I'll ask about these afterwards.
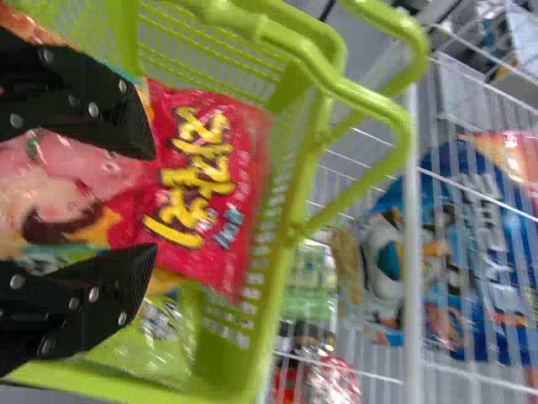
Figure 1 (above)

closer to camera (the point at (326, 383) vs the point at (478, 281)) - the point at (478, 281)
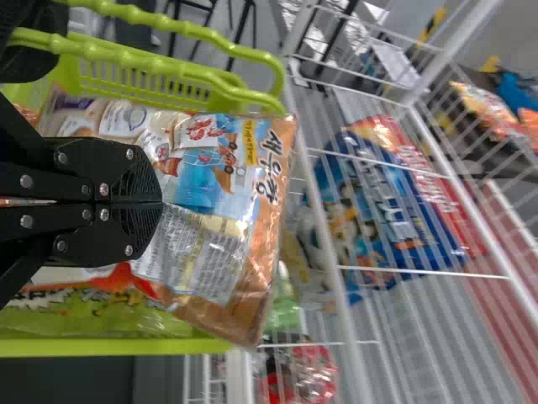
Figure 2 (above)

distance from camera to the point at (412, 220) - 46.0 cm
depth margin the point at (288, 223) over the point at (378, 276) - 16.0 cm
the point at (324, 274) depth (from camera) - 52.5 cm
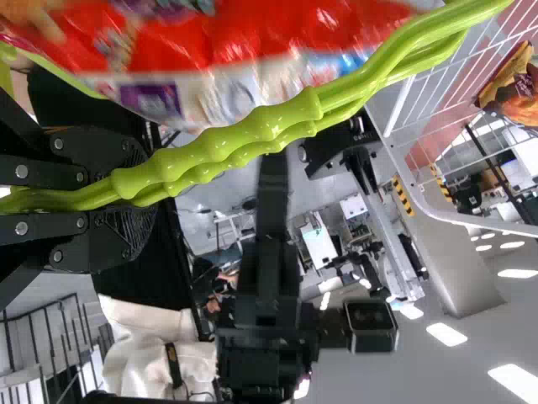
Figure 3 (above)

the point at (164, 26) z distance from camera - 20.0 cm
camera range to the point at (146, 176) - 14.0 cm
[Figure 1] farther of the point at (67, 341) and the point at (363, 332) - the point at (363, 332)
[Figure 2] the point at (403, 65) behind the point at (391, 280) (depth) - 163.1 cm
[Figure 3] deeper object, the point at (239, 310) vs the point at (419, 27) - the point at (239, 310)
